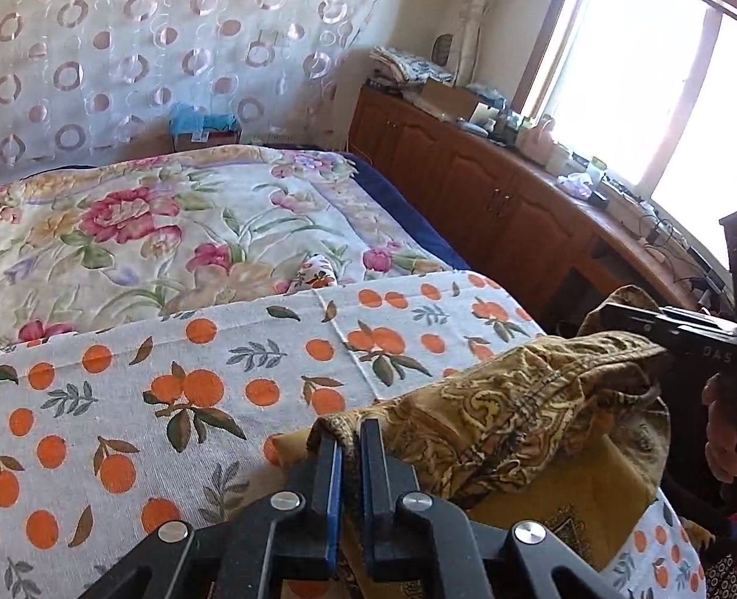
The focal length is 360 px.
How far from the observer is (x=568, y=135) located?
136.9cm

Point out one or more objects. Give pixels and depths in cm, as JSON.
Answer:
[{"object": "floral blanket", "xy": [155, 240], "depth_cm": 66.3}, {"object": "wooden cabinet", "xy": [479, 181], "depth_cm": 135.6}, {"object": "orange-print cloth", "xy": [125, 393], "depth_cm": 16.3}, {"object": "gold patterned garment", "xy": [509, 424], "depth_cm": 12.3}]

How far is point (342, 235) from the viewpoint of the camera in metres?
0.866

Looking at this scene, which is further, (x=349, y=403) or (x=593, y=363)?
(x=349, y=403)

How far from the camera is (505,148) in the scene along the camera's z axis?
1.373m

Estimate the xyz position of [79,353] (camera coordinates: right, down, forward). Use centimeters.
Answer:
(-17.7, 2.7, 16.8)

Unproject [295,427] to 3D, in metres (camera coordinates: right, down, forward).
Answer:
(-0.039, 0.068, 0.183)

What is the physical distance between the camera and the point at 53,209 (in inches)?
25.52

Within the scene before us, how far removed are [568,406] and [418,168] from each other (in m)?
1.608

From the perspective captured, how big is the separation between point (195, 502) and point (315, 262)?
1.975 feet

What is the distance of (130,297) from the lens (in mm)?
531

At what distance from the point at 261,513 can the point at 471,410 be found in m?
0.088

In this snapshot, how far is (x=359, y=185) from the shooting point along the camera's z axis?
1129 millimetres

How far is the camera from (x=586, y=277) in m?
1.079

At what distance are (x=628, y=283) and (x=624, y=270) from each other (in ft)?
0.146

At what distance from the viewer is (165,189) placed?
815 mm

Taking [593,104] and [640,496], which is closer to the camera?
[640,496]

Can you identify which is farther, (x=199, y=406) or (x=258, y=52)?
(x=258, y=52)
